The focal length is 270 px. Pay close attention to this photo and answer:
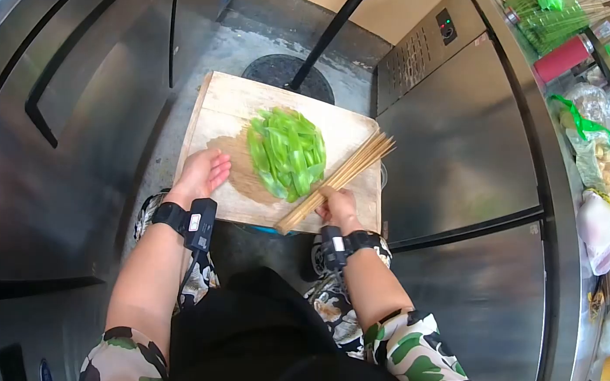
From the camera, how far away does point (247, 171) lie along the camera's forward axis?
1.815ft

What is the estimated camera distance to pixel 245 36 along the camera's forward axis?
1.09 meters

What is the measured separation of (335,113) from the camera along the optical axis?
2.281ft

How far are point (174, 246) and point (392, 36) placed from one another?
50.49 inches

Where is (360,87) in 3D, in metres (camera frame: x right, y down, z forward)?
(0.289, -0.548, 1.338)

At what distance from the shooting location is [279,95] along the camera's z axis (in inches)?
24.80

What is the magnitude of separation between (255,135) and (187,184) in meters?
0.25

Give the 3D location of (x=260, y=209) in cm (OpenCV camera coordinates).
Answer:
(-9.1, 3.9, 54.2)

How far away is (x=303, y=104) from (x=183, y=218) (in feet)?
1.48

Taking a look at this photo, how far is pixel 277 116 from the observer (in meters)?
0.59

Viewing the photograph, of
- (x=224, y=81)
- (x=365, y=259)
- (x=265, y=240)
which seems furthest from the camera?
(x=265, y=240)

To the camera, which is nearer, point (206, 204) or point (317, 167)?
point (206, 204)

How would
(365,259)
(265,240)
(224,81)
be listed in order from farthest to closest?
(265,240)
(224,81)
(365,259)

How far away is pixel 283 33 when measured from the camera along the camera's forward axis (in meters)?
1.15

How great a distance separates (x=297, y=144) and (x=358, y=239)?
246mm

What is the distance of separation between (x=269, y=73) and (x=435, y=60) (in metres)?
0.66

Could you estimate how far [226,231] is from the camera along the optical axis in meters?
0.83

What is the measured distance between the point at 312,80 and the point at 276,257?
76.1 centimetres

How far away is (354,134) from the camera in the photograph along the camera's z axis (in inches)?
27.54

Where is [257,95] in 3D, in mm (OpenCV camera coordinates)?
(-116, -224, 603)

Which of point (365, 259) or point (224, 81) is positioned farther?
point (224, 81)

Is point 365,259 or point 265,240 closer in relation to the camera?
point 365,259

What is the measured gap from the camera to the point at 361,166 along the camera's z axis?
2.070ft
